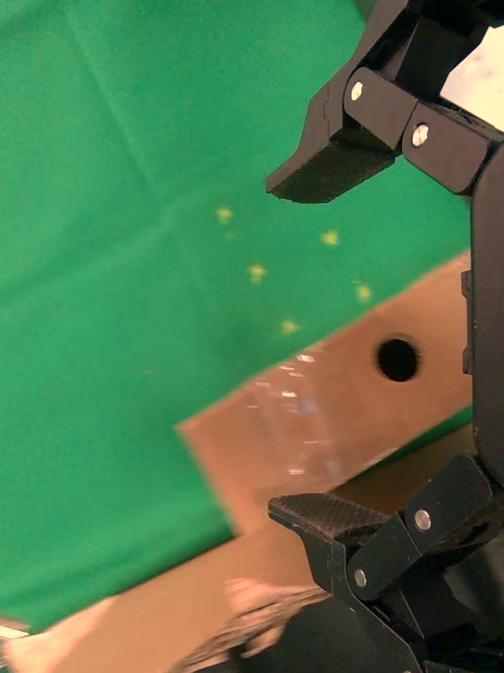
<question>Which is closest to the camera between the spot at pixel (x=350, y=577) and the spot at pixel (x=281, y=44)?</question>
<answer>the spot at pixel (x=350, y=577)</answer>
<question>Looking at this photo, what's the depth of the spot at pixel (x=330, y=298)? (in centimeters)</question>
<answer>24.4 centimetres</answer>
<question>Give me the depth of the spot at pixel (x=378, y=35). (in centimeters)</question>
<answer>10.7 centimetres</answer>
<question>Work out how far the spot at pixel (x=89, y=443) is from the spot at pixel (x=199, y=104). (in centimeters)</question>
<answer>19.1 centimetres</answer>
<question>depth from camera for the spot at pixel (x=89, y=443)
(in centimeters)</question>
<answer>23.2 centimetres</answer>
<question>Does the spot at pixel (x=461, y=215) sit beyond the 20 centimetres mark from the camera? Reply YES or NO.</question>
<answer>YES</answer>
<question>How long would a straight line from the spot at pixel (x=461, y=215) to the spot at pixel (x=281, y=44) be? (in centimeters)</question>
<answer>13.3 centimetres</answer>
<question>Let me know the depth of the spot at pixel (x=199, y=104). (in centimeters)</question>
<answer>26.2 centimetres</answer>
